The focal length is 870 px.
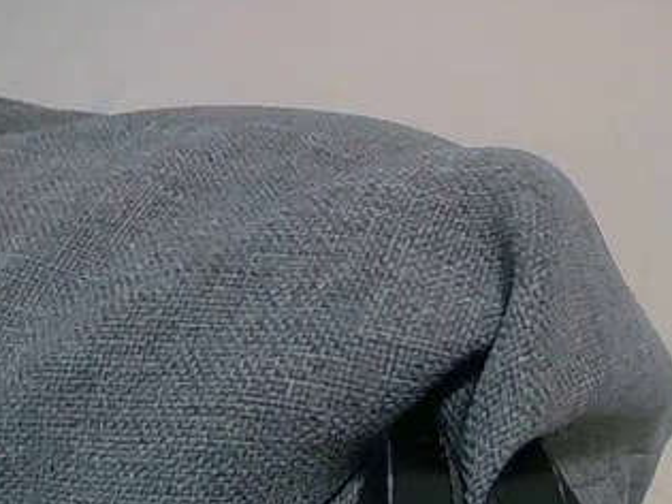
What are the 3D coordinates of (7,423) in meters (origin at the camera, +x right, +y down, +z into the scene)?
(-0.037, 0.020, 0.100)

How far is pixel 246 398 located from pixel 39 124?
96mm

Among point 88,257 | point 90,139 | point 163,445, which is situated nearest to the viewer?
point 163,445

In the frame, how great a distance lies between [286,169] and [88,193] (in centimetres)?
2.9

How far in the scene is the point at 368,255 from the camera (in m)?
0.099

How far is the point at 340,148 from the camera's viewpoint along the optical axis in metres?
0.129

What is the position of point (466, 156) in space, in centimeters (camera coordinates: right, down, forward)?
(1.7, -1.2, 11.1)

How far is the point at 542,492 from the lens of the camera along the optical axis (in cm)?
8.3

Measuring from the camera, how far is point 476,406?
90mm

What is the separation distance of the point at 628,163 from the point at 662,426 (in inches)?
18.84

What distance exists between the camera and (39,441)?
9.8cm

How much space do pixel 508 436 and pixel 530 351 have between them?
1.1 centimetres

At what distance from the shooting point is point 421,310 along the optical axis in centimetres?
9.5

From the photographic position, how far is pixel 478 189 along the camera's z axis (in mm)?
106

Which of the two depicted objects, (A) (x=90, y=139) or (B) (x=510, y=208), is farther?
(A) (x=90, y=139)

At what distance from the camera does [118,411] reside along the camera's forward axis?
0.314 feet

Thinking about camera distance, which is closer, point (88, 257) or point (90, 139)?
point (88, 257)

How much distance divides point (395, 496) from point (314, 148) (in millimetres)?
61

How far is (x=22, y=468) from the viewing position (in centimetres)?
9.8

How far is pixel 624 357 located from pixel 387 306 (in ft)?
0.120

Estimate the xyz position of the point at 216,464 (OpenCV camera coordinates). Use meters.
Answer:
(-0.012, 0.022, 0.091)

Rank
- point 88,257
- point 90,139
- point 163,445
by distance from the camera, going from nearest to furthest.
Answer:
point 163,445
point 88,257
point 90,139
